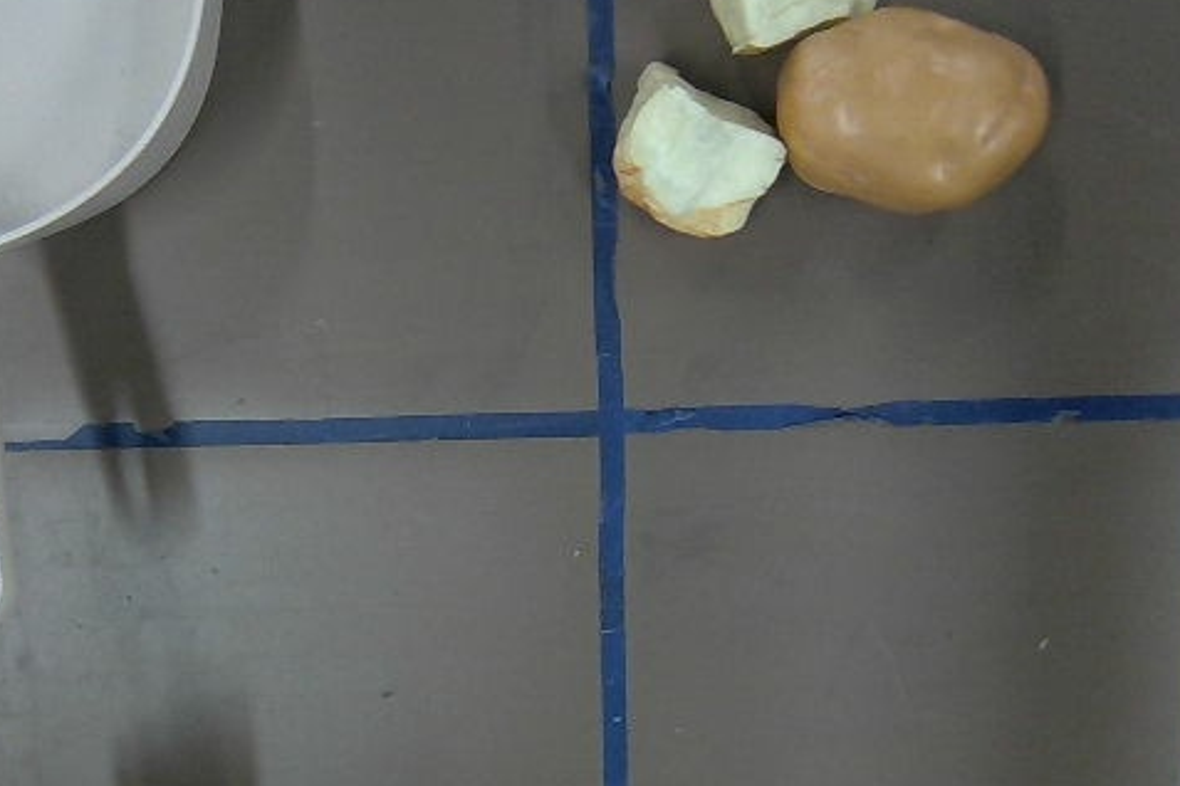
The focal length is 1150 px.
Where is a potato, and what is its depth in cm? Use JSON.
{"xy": [911, 109], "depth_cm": 39.8}
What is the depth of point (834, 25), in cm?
41.9
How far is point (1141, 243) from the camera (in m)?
0.439
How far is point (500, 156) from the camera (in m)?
0.442
